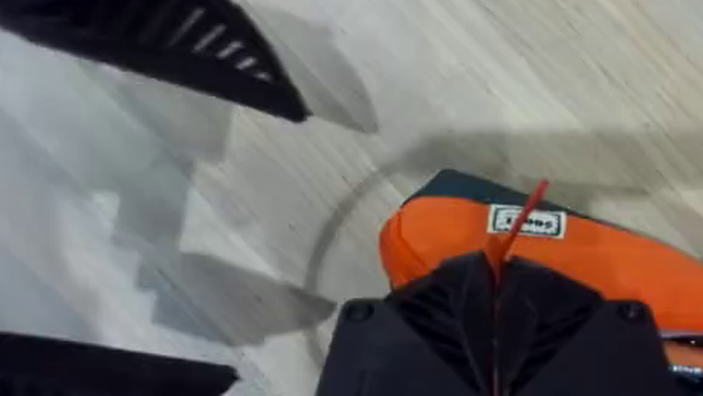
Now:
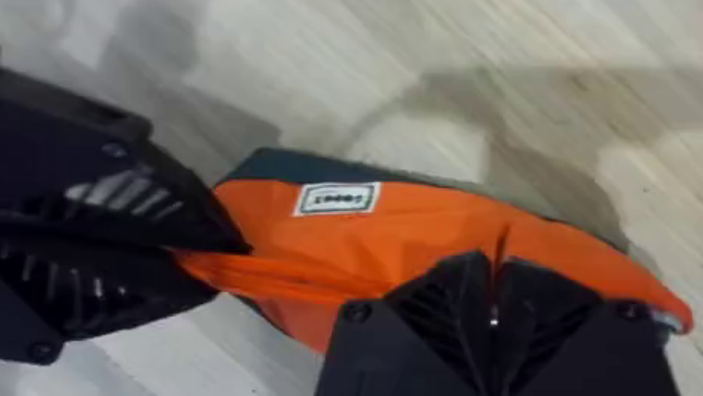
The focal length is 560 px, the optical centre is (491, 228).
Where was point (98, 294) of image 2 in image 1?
hidden
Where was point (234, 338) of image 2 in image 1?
hidden
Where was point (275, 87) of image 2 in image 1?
[454, 131]
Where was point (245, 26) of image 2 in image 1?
[433, 74]
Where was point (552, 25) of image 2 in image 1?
out of view
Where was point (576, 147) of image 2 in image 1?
out of view
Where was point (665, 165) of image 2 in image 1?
out of view
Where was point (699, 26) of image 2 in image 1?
out of view
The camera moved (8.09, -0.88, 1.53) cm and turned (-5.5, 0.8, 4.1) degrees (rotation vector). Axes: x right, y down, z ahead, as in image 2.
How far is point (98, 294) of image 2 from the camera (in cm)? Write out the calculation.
Match in image 1: hidden, so can't triangulate
Depth by eye ≈ 19.9 cm
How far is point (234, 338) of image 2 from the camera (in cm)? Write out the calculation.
Match in image 1: hidden, so can't triangulate
Depth by eye ≈ 30.8 cm
